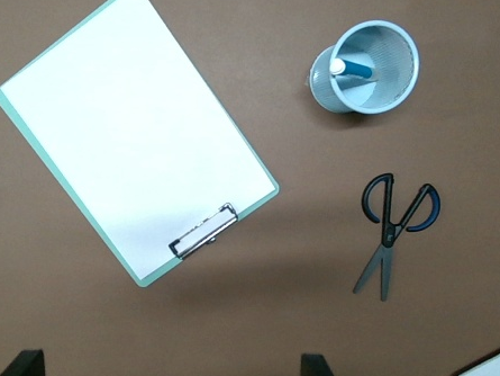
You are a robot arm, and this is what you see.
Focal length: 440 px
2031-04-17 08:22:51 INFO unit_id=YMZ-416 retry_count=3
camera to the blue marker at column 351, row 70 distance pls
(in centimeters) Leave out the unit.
45.0

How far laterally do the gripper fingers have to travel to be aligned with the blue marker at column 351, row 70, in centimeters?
right: 16.6

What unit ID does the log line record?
YMZ-416

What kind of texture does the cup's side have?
A fine mesh

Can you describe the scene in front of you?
I'm looking down at a plain brown surface with a clipboard holding white paper on the left. A light-coloured mesh cup with a blue and white pen-like object in it is at the upper right, and a pair of dark-handled scissors lies open below it. Two dark gripper tips show at the bottom edge, and part of something white with a dark edge pokes in at the bottom right corner.

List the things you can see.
A clipboard with white paper, a mesh cup with a blue and white pen-like object inside, and a pair of scissors.

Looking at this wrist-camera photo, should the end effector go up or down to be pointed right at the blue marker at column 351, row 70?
up

